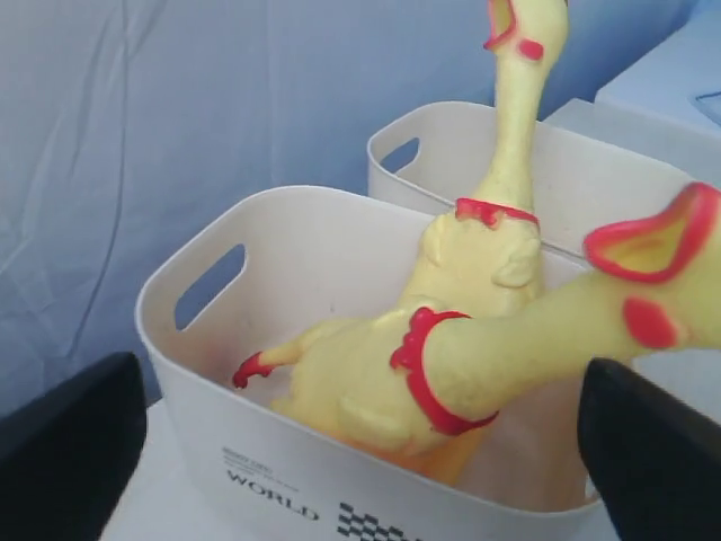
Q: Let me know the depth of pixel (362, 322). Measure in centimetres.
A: About 25.9cm
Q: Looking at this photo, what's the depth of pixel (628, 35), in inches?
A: About 53.7in
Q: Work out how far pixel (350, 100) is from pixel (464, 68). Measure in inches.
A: About 10.3in
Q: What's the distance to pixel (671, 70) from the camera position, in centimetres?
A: About 109.1cm
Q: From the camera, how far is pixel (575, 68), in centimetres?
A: About 119.3cm
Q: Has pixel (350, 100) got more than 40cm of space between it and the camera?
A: Yes
